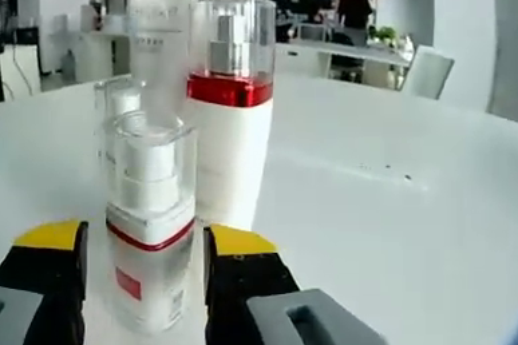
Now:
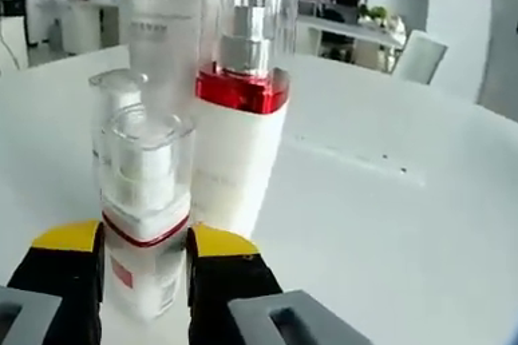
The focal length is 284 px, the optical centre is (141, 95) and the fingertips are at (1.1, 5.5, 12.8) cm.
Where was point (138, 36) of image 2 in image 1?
[139, 50]
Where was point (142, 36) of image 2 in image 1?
[142, 50]
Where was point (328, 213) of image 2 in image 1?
[333, 220]
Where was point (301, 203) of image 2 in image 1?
[306, 211]
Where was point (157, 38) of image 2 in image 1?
[155, 50]
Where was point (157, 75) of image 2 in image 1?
[155, 83]
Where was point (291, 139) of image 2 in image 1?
[294, 152]
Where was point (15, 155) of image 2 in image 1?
[24, 171]
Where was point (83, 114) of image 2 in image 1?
[91, 131]
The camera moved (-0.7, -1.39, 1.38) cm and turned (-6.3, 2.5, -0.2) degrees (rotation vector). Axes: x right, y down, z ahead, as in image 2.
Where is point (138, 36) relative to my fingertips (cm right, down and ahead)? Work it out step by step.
Match in image 1: (139, 50)
Lens distortion: small
With the camera's turn undone = (139, 50) rotated by (6.3, -2.5, 0.2) degrees = (127, 17)
Shift in y = 17 - 36 = -19 px
Pixels from centre = 17 - 95 = -78 px
Depth = (focal length * move down - pixels from centre * move ahead) / shift = (284 * (-1.39) - (-78) * 1.38) / (-19) = (-394.76 - (-107.64)) / (-19) = -287.12 / (-19) = 15.1 cm
Right of the camera = (x - centre x) * depth / focal length = (138 - 141) * 15.1 / 284 = -0.2 cm
Down from the camera = (y - centre y) * depth / focal length = (36 - 95) * 15.1 / 284 = -3.1 cm
From the fingertips = (right, down, depth) - fingertips = (-0.2, -3.1, 15.1) - (1.1, 5.5, 12.8) = (-1.3, -8.6, 2.3) cm
Would the fingertips close on that exact spot? no
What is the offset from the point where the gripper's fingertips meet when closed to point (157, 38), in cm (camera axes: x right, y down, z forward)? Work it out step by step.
Match in image 1: (155, 50)
Lens distortion: small
With the camera's turn undone = (155, 50) rotated by (6.3, -2.5, 0.2) degrees = (143, 17)
Shift in y = 17 - 38 = -21 px
Pixels from centre = 17 - 95 = -78 px
Depth = (focal length * move down - pixels from centre * move ahead) / shift = (284 * (-1.39) - (-78) * 1.38) / (-21) = (-394.76 - (-107.64)) / (-21) = -287.12 / (-21) = 13.7 cm
Right of the camera = (x - centre x) * depth / focal length = (157 - 141) * 13.7 / 284 = 0.8 cm
Down from the camera = (y - centre y) * depth / focal length = (38 - 95) * 13.7 / 284 = -2.7 cm
From the fingertips = (right, down, depth) - fingertips = (0.8, -2.7, 13.7) - (1.1, 5.5, 12.8) = (-0.3, -8.2, 0.9) cm
Would the fingertips close on that exact spot? no
